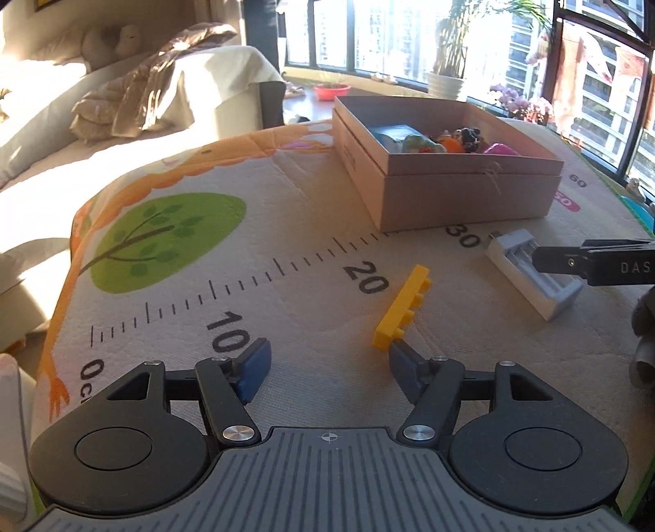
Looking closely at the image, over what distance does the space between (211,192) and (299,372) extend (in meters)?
0.222

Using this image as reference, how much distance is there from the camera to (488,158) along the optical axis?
8.20 inches

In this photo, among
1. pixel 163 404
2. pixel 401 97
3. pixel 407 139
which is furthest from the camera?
pixel 401 97

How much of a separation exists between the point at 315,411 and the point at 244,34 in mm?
1273

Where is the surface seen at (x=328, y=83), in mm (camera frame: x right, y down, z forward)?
(8, -1896, 2708)

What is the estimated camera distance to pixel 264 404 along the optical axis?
0.477 feet

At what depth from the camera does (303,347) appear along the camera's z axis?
171 millimetres

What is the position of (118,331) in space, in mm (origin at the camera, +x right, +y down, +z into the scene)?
(-145, 42, 174)

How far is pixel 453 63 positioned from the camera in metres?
1.566

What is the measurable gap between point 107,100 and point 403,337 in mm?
1158

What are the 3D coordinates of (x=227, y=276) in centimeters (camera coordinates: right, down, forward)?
(-7.2, 0.4, 21.3)

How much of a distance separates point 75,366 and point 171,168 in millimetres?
288

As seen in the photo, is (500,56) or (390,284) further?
(500,56)

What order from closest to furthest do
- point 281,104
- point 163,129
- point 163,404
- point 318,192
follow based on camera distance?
point 163,404 < point 318,192 < point 163,129 < point 281,104

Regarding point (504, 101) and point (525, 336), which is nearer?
point (525, 336)

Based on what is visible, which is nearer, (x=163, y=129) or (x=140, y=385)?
(x=140, y=385)

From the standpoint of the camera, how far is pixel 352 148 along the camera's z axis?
0.278m

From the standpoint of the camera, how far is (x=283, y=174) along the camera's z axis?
32.3 centimetres

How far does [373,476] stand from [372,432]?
0.013m

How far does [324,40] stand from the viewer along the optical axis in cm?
278.0

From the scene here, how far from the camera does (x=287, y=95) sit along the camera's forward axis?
8.744ft

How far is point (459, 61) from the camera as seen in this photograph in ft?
5.056

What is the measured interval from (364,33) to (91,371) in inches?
132.81
